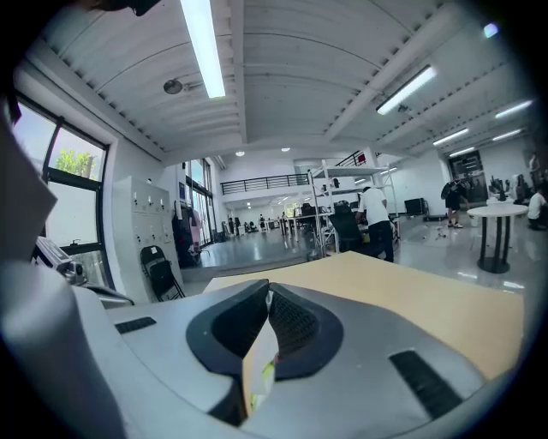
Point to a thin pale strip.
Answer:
(259, 371)

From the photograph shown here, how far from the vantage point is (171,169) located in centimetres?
253.6

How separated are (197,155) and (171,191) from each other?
109.3 centimetres

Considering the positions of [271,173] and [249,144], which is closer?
[249,144]

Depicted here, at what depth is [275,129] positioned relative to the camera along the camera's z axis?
2.25 metres

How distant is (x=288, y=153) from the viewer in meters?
4.22

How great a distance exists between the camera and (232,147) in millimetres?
2223

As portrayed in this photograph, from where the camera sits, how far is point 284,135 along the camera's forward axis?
2442mm

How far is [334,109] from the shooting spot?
1.77m

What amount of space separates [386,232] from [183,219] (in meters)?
3.88

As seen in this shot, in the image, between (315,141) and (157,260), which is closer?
(157,260)

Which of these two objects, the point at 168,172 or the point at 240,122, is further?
the point at 168,172

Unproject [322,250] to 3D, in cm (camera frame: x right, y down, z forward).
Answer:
(99.8, 63.9, 250.9)

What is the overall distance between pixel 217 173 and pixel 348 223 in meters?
4.08

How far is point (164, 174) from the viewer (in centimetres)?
226.7

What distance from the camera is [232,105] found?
148.1cm

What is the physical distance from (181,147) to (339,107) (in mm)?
3125

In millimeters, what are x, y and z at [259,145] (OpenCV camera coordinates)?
(-288, -1474, 2360)
